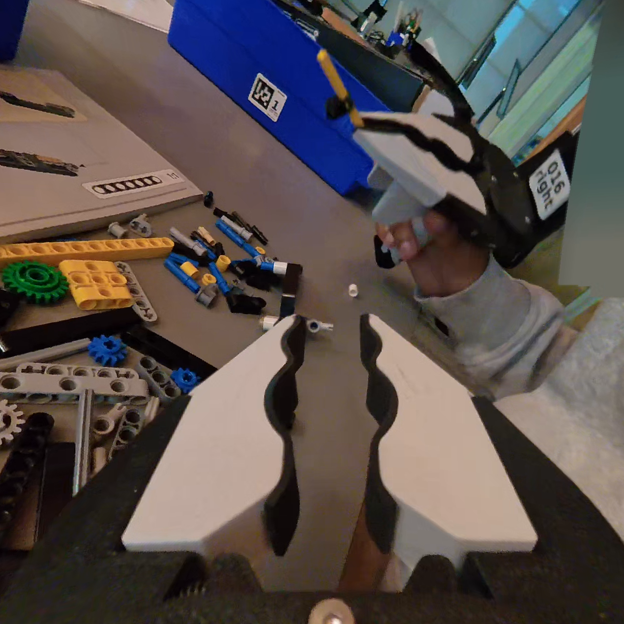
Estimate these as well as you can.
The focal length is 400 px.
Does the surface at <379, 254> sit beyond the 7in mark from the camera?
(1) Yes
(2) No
(1) Yes
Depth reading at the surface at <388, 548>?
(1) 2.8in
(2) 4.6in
(1) 2.8in
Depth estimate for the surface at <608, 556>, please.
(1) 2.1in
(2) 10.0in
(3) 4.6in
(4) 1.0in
(1) 2.1in
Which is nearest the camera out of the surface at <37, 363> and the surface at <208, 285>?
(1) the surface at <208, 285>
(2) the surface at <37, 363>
(2) the surface at <37, 363>
